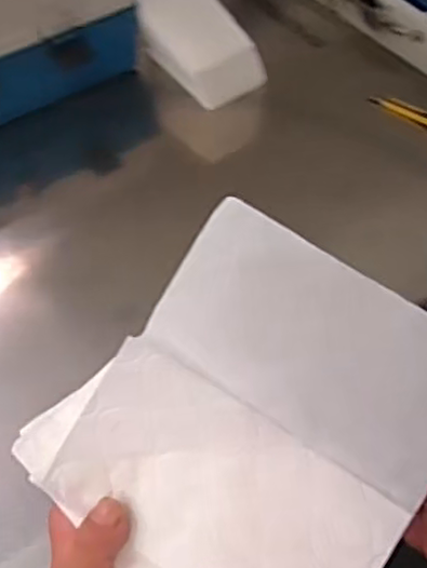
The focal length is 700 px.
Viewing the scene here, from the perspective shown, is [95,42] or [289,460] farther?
[95,42]

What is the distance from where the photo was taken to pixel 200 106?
3.080 ft

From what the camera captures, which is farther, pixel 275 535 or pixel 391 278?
pixel 391 278

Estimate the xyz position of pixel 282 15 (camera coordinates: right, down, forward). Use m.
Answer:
(0.102, -0.393, 1.025)

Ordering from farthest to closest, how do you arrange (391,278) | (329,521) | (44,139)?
(44,139)
(391,278)
(329,521)

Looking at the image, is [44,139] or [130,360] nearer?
[130,360]

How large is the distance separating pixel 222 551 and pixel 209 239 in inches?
5.77

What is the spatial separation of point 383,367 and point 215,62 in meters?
0.613

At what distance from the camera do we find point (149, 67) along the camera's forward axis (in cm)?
97.5

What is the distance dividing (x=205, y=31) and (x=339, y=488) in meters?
0.676

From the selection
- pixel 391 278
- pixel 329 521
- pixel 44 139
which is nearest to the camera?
pixel 329 521

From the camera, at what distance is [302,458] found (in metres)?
0.322

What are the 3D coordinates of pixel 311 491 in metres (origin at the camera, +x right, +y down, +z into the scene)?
(0.045, 0.095, 0.315)

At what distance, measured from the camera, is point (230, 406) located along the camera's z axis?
13.15 inches

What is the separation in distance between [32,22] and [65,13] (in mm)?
38

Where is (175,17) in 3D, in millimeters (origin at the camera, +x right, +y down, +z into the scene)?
(-45, -325, 863)

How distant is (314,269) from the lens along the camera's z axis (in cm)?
34.0

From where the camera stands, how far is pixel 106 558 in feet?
1.073

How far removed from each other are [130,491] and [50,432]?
0.054 m

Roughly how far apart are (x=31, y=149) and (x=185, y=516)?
2.323 feet

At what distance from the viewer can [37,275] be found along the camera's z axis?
78.9 centimetres

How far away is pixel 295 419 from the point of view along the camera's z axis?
32.8 cm

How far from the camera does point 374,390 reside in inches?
12.75
